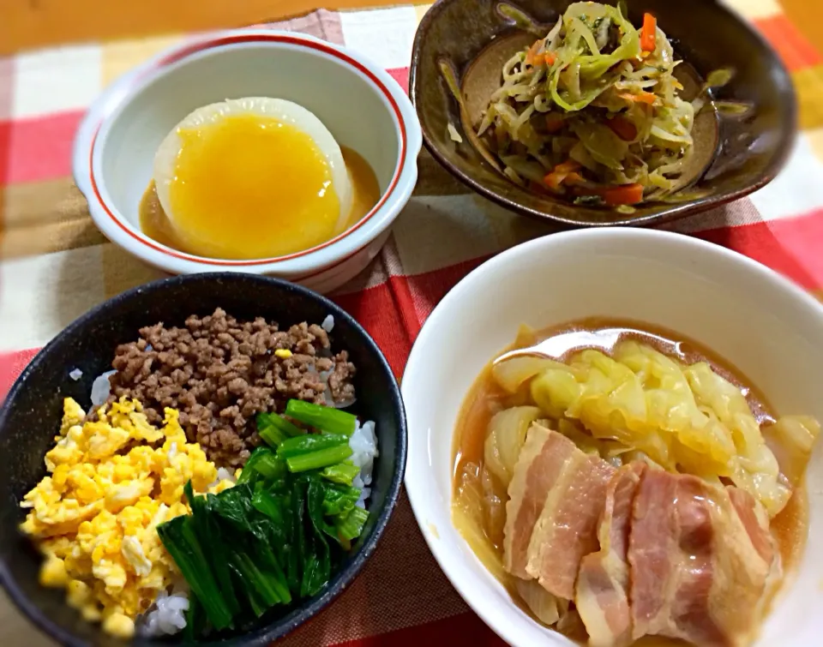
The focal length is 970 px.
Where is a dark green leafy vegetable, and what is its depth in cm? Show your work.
Position in the image: (269, 524)
Edges: (185, 636), (355, 418)
Apparent size = sqrt((355 - 185)^2 + (636 - 418)^2) = 276 px
Real size: about 8.2 cm
Depth = focal length * real size / apparent size = 970 * 8.2 / 276 = 28.8 cm
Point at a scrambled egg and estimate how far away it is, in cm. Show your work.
Position in the image: (113, 509)
Edges: (89, 619), (135, 401)
Apparent size = sqrt((135 - 89)^2 + (619 - 401)^2) = 223 px
Real size: about 6.7 cm
Depth = focal length * real size / apparent size = 970 * 6.7 / 223 = 29.1 cm
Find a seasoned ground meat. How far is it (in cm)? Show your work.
Position in the image: (228, 377)
Edges: (110, 380), (353, 372)
Apparent size = sqrt((353 - 110)^2 + (380 - 372)^2) = 243 px
Real size: about 8.1 cm
Depth = focal length * real size / apparent size = 970 * 8.1 / 243 = 32.3 cm
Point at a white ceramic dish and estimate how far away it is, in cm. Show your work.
Position in the image: (243, 75)
Edges: (75, 142), (420, 137)
Apparent size = sqrt((420 - 75)^2 + (142 - 137)^2) = 345 px
Real size: about 13.9 cm
Depth = focal length * real size / apparent size = 970 * 13.9 / 345 = 39.1 cm
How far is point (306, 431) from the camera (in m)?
0.316
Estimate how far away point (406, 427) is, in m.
0.299
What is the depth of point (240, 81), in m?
0.410
